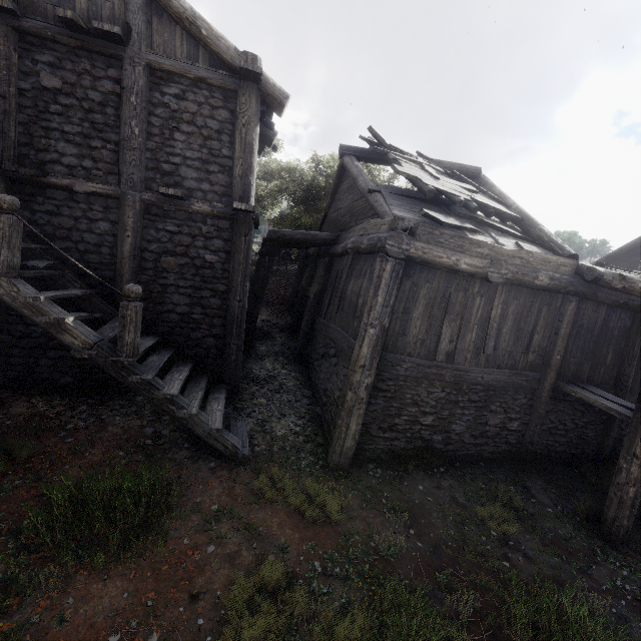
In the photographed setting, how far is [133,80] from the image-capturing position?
6.83 m

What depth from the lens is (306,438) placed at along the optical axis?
7629 millimetres

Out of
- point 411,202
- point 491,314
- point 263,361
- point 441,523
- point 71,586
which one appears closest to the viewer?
point 71,586

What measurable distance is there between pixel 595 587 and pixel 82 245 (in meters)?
11.6

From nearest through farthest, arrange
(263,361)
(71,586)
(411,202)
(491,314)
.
(71,586), (491,314), (411,202), (263,361)

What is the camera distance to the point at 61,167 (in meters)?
6.88

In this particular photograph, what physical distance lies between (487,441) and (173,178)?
32.2 ft

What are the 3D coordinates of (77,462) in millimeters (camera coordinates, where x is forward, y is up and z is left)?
(5805, -2567, 4399)

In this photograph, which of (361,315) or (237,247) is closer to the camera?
(361,315)

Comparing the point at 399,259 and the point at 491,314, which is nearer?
the point at 399,259

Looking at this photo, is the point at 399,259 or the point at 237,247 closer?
the point at 399,259

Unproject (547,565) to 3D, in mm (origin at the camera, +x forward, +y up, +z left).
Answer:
(5434, -4152, -3846)

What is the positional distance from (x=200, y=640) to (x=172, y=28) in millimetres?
10701

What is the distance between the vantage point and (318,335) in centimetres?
1022

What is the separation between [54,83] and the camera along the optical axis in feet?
21.7

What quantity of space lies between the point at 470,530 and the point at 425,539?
105 cm

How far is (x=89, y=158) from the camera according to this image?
22.9ft

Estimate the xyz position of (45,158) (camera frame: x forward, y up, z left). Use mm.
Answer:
(6797, 3430, 5830)

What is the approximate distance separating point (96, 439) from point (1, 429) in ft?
5.51

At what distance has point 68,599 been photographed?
12.2 feet

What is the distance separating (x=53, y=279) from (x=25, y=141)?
2877mm

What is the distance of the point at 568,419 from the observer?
848cm

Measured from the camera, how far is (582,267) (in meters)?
7.81
